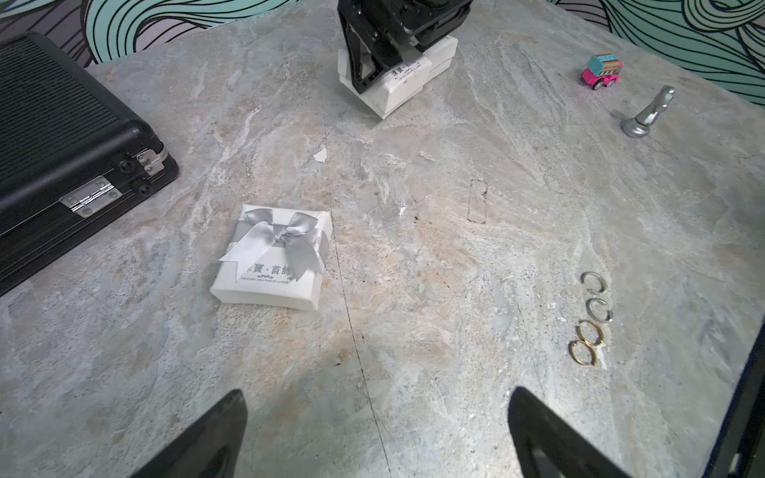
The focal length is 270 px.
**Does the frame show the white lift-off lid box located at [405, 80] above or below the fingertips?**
Above.

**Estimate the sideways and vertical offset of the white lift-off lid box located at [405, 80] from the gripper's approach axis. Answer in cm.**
3.0 centimetres right and 10.5 centimetres up.

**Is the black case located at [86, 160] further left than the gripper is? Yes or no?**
Yes.

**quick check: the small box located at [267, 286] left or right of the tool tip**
Left.

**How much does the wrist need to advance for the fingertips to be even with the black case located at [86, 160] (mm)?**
Approximately 157 millimetres.

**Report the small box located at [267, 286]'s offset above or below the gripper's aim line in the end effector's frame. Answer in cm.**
2.5 centimetres down.

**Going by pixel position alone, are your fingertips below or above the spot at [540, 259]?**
Below.

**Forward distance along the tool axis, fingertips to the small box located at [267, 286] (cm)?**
Approximately 9.8 centimetres.

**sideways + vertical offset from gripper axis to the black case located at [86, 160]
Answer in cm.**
23.2 centimetres left and 4.8 centimetres up.

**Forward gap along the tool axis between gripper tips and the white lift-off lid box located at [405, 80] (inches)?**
Approximately 10.7 inches.

